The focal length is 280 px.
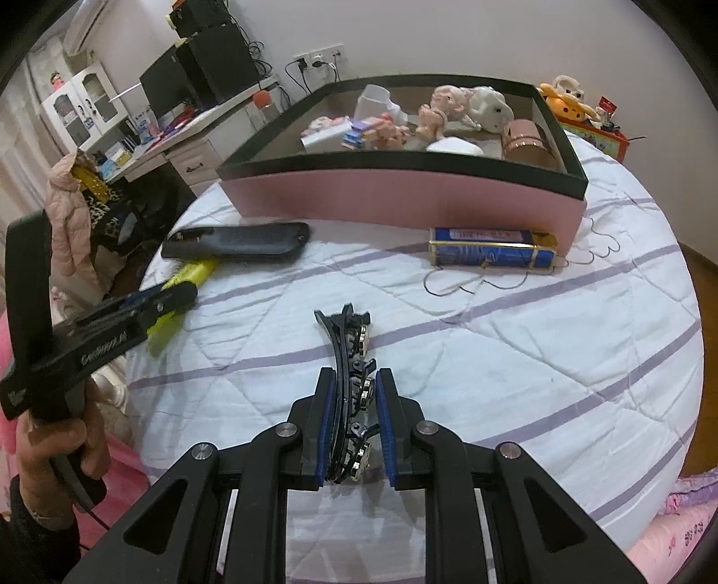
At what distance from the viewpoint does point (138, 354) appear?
187mm

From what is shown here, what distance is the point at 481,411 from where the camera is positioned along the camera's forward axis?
0.11m

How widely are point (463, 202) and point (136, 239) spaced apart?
5.773 ft

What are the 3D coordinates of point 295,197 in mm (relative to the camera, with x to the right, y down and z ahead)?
(-45, -86, 200)

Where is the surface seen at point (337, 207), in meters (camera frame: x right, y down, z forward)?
(-0.012, -0.074, 0.194)

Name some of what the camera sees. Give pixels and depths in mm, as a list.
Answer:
- hair clip (352,391): 118 mm
- bedspread (516,360): 119 mm
- pink box (404,198): 164 mm
- blue packet (492,254): 145 mm

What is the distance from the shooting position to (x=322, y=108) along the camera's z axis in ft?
1.01

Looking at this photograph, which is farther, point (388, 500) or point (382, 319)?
point (382, 319)

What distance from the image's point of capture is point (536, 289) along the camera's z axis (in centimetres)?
13.5

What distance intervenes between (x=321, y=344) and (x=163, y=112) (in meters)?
1.85

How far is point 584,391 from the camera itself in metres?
0.10

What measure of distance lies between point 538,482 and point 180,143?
49.24 inches

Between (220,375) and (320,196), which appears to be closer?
(220,375)

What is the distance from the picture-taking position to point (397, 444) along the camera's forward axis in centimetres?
7.2

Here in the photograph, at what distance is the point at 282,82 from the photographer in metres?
0.95

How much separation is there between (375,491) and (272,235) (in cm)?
18.0

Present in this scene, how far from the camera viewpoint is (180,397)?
155mm

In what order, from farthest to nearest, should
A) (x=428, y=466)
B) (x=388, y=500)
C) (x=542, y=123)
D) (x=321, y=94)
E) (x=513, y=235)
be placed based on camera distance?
(x=321, y=94) → (x=542, y=123) → (x=513, y=235) → (x=388, y=500) → (x=428, y=466)
